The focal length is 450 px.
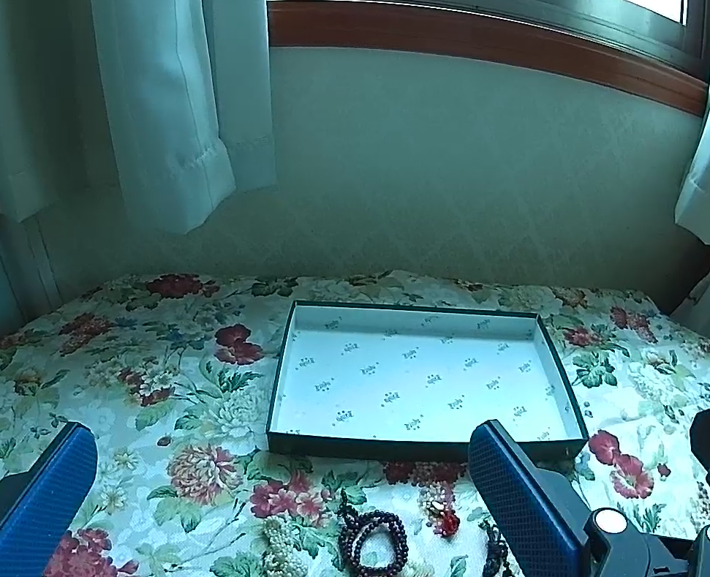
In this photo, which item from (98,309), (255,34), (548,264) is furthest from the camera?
(548,264)

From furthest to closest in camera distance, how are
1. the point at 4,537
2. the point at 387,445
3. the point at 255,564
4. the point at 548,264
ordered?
the point at 548,264
the point at 387,445
the point at 255,564
the point at 4,537

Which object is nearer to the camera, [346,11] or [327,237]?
[346,11]

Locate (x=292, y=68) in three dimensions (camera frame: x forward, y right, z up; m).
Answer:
(0.590, -0.080, 0.317)

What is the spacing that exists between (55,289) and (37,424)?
0.458 m

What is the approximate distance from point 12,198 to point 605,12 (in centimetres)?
105.1

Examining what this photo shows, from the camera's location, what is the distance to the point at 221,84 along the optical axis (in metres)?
0.488

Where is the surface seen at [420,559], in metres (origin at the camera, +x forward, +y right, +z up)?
(0.332, 0.064, -0.228)

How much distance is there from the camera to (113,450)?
38.9cm

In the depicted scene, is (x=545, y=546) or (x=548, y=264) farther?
(x=548, y=264)

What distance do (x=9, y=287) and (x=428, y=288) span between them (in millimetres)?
749

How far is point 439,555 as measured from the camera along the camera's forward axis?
33.5 cm

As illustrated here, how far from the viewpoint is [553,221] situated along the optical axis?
749 mm

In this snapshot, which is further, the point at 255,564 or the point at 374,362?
the point at 374,362

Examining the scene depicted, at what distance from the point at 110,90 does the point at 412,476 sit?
19.53 inches

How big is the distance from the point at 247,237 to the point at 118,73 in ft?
1.247

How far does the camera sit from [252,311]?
628mm

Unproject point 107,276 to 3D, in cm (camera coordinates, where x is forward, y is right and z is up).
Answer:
(75.0, -45.7, 2.6)

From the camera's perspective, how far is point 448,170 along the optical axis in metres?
0.692

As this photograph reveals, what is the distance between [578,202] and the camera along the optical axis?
0.731 meters

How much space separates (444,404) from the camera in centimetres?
48.2

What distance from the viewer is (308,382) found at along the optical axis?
0.497 meters

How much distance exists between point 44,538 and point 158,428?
388 millimetres
